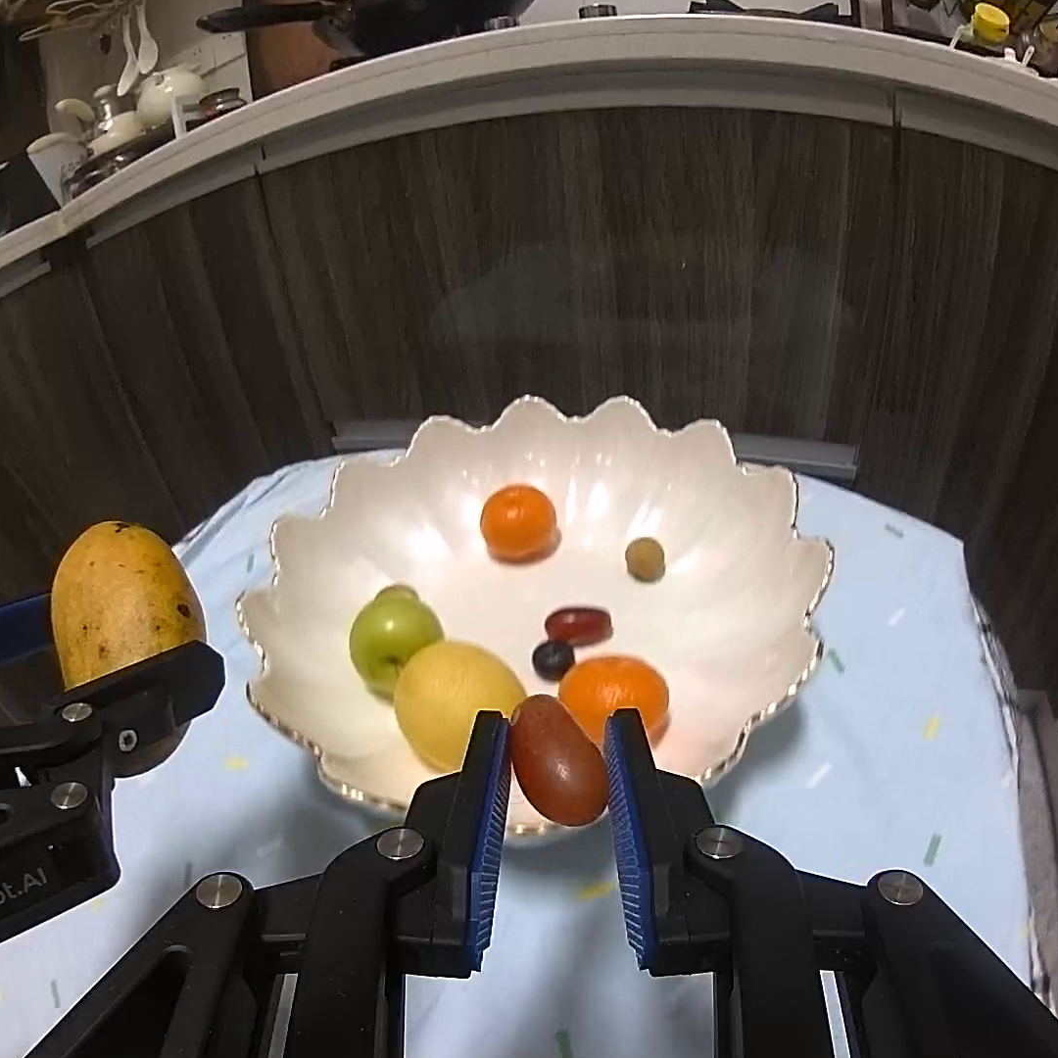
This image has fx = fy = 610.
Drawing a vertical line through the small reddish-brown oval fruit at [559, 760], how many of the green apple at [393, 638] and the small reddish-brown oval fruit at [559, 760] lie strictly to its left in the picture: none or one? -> one
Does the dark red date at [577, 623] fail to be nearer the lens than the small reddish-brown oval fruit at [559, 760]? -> yes
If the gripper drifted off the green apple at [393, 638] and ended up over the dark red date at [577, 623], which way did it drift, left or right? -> right
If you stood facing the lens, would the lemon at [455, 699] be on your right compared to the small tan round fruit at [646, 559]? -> yes
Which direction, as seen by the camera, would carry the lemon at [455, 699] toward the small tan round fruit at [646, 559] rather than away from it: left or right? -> right
